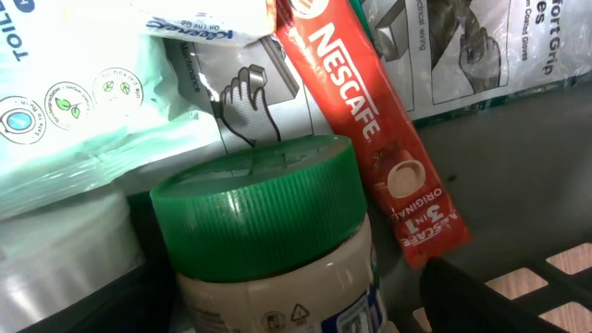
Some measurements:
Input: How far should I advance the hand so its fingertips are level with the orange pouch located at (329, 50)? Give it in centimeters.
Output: about 4.8 centimeters
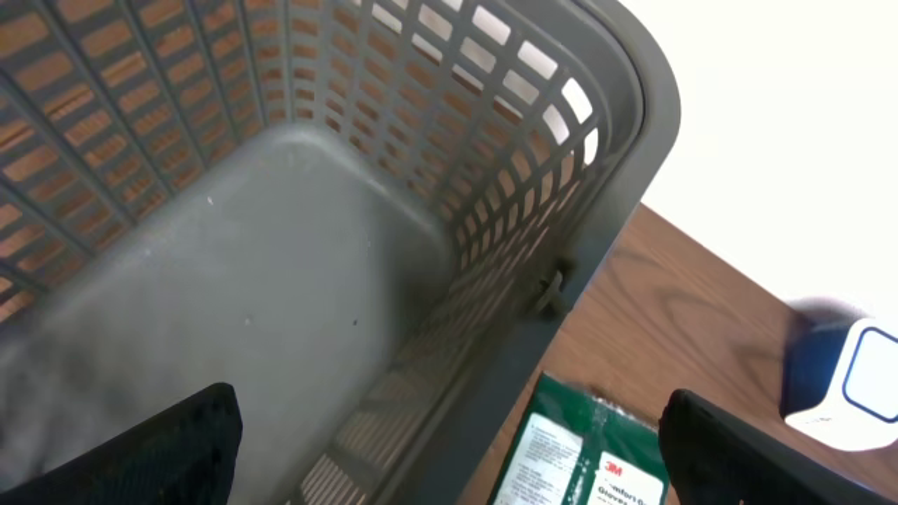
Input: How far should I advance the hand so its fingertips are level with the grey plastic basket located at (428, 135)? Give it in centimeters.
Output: about 31.0 centimeters
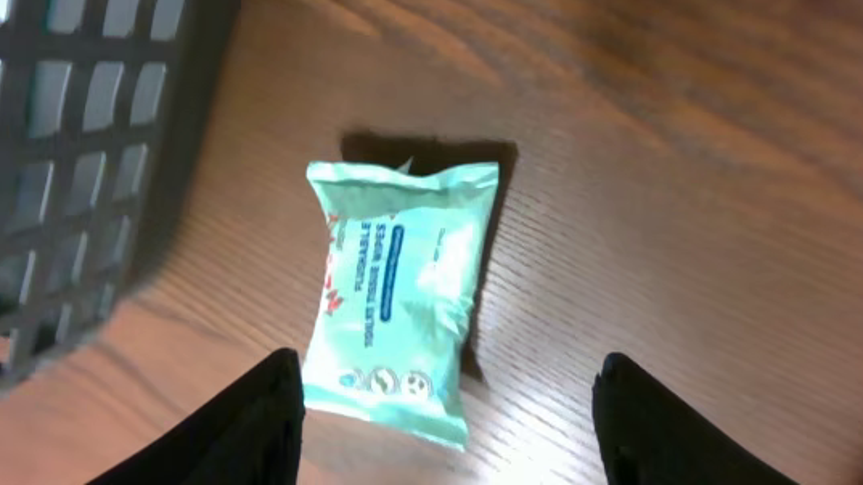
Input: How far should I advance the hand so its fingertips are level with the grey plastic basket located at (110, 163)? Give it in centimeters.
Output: about 12.3 centimeters
